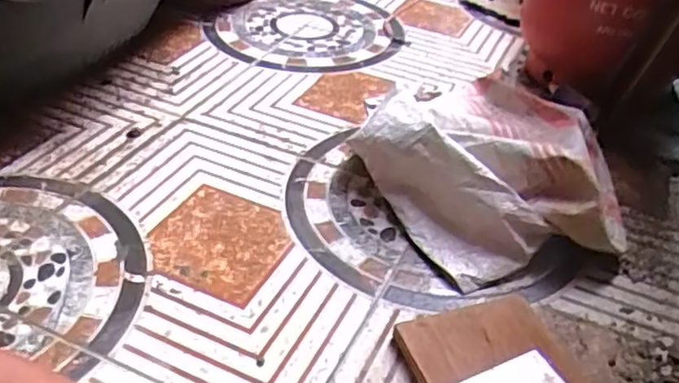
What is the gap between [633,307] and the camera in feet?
2.31

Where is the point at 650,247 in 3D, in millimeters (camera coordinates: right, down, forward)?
(383, 69, 785)

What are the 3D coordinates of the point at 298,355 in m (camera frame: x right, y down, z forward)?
(-0.040, 0.160, 0.620)

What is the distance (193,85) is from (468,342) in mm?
611

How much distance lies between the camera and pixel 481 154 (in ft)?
2.54

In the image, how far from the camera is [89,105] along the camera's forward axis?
93.7 cm

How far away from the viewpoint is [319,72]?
1065 mm

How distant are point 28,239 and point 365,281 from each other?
1.264 ft

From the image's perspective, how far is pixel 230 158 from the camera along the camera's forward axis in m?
0.87

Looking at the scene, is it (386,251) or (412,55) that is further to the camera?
(412,55)

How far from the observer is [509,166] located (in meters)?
0.76

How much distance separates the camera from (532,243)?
72.7 cm

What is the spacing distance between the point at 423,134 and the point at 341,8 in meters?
0.61

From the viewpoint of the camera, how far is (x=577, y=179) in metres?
0.71

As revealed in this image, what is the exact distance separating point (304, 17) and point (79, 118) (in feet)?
1.64

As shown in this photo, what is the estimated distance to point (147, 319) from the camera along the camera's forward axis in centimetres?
64.3

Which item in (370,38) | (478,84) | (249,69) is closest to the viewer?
(478,84)

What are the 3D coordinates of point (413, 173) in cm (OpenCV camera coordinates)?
(8.9, -2.2, 76.7)

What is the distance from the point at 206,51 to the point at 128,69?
0.438ft

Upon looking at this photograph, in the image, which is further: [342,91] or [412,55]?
[412,55]

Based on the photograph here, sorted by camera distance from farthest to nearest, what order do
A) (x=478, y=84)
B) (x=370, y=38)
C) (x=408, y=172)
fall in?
(x=370, y=38)
(x=478, y=84)
(x=408, y=172)

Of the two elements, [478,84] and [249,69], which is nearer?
[478,84]

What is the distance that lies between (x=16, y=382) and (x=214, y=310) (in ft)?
1.37
